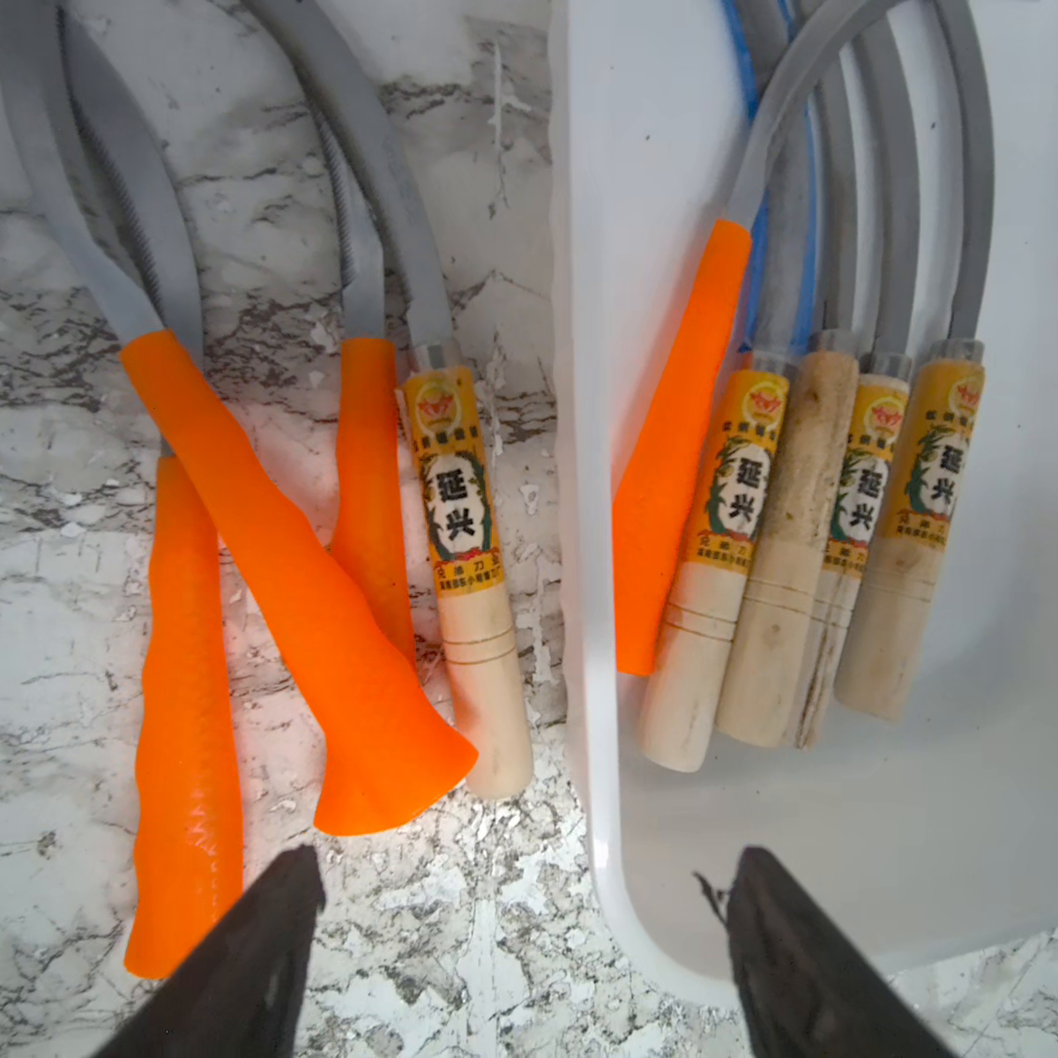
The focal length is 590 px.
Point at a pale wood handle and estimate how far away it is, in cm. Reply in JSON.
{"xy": [758, 696], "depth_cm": 19.7}
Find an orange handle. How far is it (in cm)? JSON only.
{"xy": [658, 482], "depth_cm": 19.5}
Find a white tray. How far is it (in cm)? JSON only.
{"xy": [1052, 787], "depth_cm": 21.8}
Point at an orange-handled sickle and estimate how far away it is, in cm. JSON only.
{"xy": [188, 850], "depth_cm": 17.7}
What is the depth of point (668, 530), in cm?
19.6
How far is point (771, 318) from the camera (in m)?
0.204
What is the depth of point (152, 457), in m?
0.178
